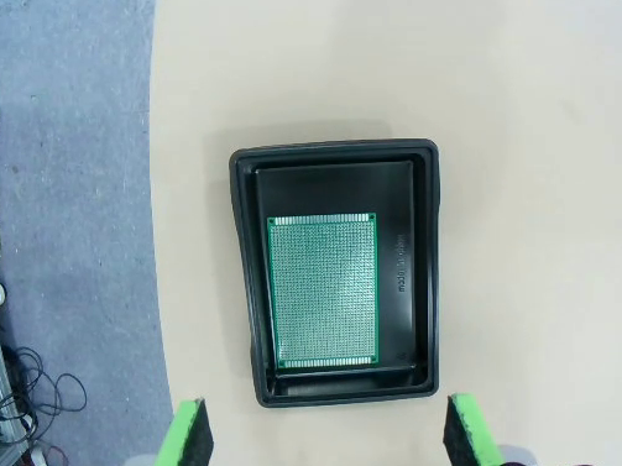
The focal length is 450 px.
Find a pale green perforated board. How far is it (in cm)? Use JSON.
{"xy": [323, 256], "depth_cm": 32.5}
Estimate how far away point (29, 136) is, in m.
1.093
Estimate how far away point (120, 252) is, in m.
1.187
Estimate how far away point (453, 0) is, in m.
0.288
